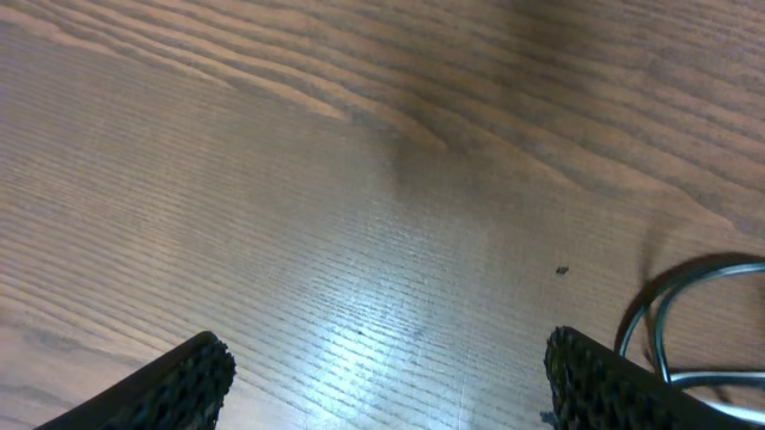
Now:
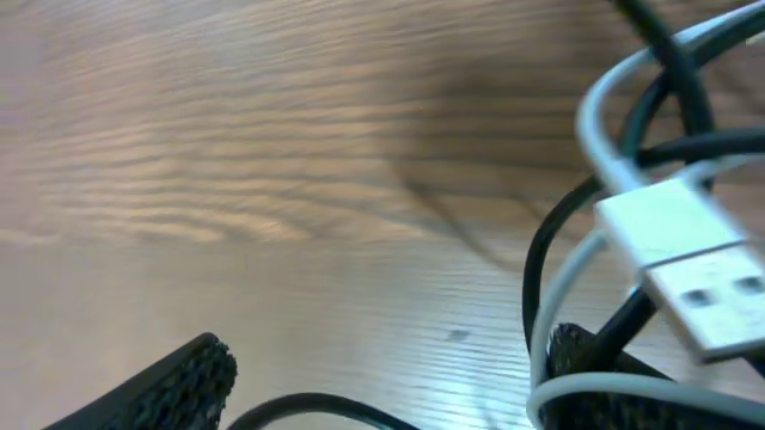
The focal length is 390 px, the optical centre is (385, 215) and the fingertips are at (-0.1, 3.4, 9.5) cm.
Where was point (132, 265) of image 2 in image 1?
[213, 113]
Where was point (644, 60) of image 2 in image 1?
out of view
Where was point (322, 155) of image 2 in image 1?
[488, 77]
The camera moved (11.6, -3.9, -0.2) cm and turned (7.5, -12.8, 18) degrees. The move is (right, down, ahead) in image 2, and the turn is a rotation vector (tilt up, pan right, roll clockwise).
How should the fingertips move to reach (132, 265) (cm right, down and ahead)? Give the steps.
Match in image 1: (213, 113)
Lens distortion: small
With the camera's turn undone = (213, 113) rotated by (-7.5, 12.8, -18) degrees = (297, 210)
Shift in x = 297 - 132 = 165 px
Pixels from centre = 297 - 385 = -88 px
Depth = (focal length · move right - pixels from centre · move ahead) / shift = (390 · 11.6 - (-88) · (-0.2)) / 165 = (4524 - 17.6) / 165 = 4506.4 / 165 = 27.3 cm
Right of the camera ≈ -18.0 cm
Down from the camera ≈ 3.5 cm
From the fingertips = (right, down, depth) - fingertips = (-18.0, 3.5, 27.3) - (-0.1, 3.4, 9.5) = (-17.9, 0.1, 17.8) cm
Between the fingers? no
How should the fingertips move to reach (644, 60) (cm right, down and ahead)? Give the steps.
Match in image 1: out of view, so can't triangulate
Estimated depth ≈ 15.3 cm
Right of the camera ≈ 10.3 cm
Down from the camera ≈ -6.2 cm
From the fingertips = (right, down, depth) - fingertips = (10.3, -6.2, 15.3) - (-0.1, 3.4, 9.5) = (10.4, -9.6, 5.8) cm
Between the fingers? no
